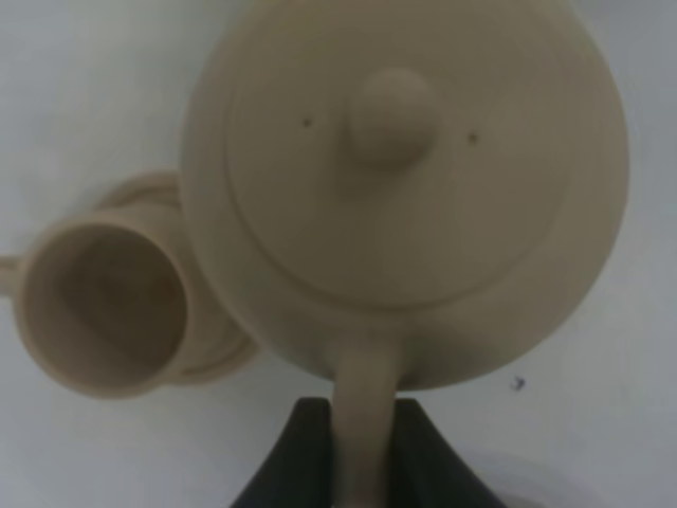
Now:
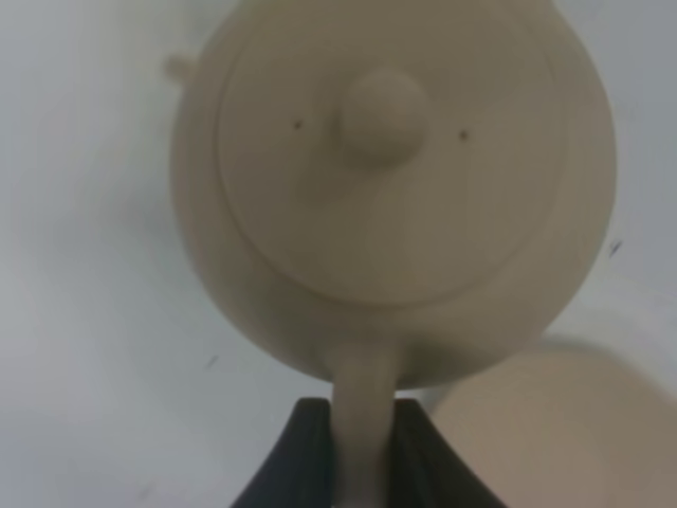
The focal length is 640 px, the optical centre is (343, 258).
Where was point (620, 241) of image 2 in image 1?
[525, 377]
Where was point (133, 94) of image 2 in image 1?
out of view
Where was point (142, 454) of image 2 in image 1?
out of view
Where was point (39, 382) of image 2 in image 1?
out of view
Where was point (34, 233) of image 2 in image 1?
out of view
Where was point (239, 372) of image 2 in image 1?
out of view
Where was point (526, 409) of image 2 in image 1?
out of view
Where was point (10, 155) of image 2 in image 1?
out of view
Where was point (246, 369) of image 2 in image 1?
out of view
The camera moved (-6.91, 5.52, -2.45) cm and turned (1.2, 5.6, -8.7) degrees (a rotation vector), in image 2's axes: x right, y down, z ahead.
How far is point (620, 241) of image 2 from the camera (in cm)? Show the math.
Same point in image 1: (525, 377)
Lens distortion: small
Corrected for the turn = (525, 377) rotated by (-1.2, -5.6, 8.7) degrees = (439, 409)
Disparity in x = 439 - 620 = -181 px
Pixels from centre = 439 - 343 = 96 px
Depth = (focal length * move right - pixels from centre * move ahead) / disparity = (640 * (-6.91) - 96 * (-2.45)) / (-181) = (-4422.4 - (-235.2)) / (-181) = -4187.2 / (-181) = 23.1 cm
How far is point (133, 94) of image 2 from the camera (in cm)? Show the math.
Same point in image 1: out of view, so can't triangulate
Depth by eye: about 24.1 cm
